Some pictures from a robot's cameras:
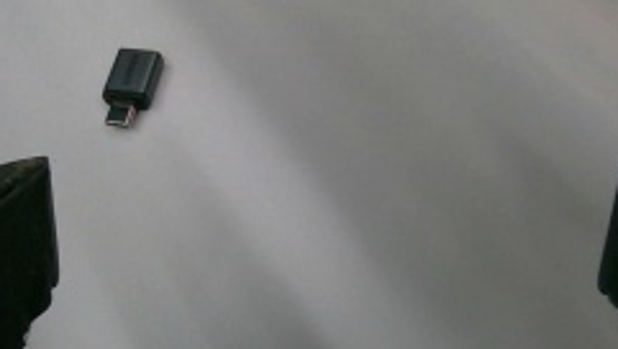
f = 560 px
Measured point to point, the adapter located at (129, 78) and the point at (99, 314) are seven centimetres apart.
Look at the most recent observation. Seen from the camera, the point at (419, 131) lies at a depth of seventeen centimetres.
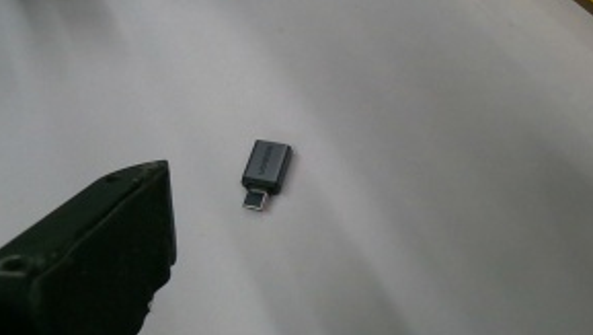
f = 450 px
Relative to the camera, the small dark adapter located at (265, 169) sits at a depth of seventeen centimetres.
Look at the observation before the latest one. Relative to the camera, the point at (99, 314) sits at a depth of fifteen centimetres.
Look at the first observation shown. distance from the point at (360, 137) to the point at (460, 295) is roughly five centimetres
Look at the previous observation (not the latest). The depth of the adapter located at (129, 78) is seventeen centimetres.
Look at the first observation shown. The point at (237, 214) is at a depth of sixteen centimetres.
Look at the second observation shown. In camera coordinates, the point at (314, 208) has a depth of seventeen centimetres.
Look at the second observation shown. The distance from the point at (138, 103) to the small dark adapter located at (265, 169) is seven centimetres.
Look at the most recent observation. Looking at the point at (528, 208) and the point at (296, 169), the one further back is the point at (296, 169).
